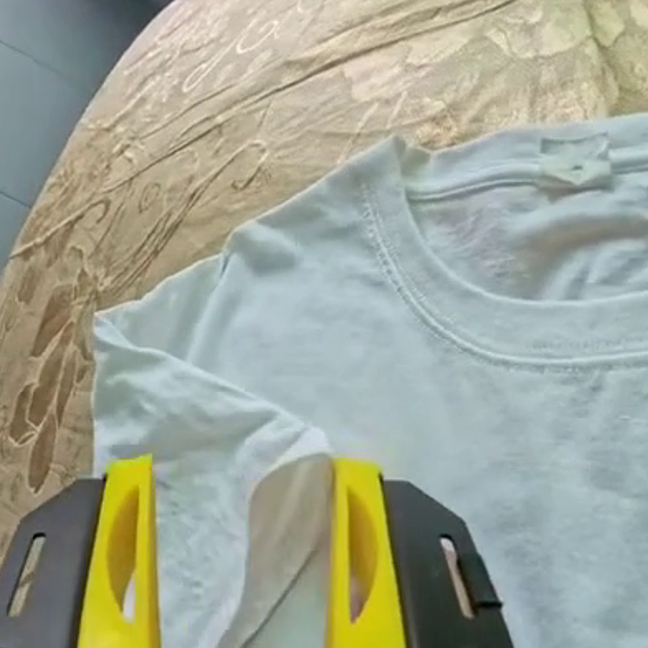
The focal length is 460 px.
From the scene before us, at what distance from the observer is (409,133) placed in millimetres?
294

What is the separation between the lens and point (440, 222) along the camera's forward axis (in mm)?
248

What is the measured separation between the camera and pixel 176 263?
0.40 metres

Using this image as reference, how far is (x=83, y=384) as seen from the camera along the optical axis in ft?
1.38

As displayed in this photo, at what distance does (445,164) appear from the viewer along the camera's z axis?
0.860 ft

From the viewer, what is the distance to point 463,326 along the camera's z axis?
213mm
